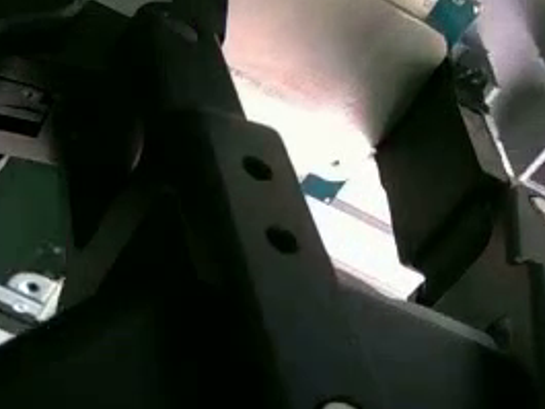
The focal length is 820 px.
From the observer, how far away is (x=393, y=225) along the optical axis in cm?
14.4

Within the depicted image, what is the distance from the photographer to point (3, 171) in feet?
1.133

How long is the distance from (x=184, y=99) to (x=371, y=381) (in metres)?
0.040

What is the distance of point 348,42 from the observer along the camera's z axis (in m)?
0.142

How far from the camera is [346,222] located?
1.608ft

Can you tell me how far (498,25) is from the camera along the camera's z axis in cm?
40.4

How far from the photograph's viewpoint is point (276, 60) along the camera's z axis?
0.141m

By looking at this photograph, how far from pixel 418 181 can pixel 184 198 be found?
0.067 meters

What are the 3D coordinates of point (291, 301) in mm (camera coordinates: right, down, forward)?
(2, 8, 73)

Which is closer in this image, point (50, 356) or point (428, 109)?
point (50, 356)

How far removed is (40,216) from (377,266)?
0.237m

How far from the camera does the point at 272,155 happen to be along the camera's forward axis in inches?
3.53

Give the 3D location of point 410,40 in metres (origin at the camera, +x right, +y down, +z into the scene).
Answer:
(0.024, -0.029, 0.143)

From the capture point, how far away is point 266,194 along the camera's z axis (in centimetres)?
8.3

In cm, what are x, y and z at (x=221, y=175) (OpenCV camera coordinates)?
(-0.5, -0.3, 8.2)

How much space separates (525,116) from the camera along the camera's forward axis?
1.396 feet

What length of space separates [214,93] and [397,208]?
57 millimetres

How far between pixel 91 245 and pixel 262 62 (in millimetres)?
54

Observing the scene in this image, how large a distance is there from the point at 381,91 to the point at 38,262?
0.194 meters
